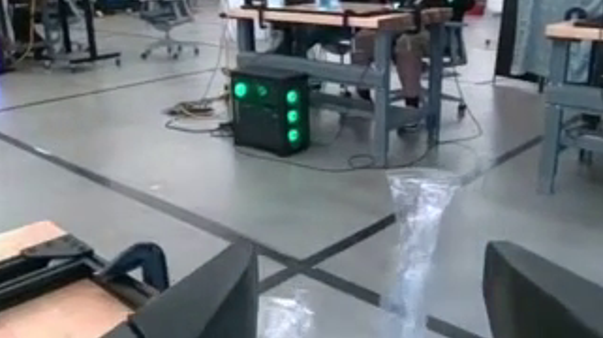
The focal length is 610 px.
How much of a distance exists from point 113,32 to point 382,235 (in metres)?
5.016

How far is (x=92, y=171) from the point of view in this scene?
11.484ft

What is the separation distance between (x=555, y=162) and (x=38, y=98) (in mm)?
4121

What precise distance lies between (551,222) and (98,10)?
539.2 centimetres

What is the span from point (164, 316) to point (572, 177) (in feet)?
11.331

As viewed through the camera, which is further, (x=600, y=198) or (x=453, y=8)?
(x=453, y=8)

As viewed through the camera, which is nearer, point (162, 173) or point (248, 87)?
point (162, 173)

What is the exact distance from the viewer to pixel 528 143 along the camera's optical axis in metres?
3.771

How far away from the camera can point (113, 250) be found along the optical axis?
2.573m

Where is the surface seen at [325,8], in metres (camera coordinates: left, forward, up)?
(-0.145, 3.564, 0.943)

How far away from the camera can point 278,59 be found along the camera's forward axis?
3686 mm

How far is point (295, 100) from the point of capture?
3.630 m

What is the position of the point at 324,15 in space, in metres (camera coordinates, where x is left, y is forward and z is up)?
(-0.128, 3.398, 0.856)

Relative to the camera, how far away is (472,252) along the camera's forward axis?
2.492 m

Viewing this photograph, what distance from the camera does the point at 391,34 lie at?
3397 millimetres

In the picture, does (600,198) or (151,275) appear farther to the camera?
(600,198)

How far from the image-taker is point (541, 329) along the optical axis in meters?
0.085
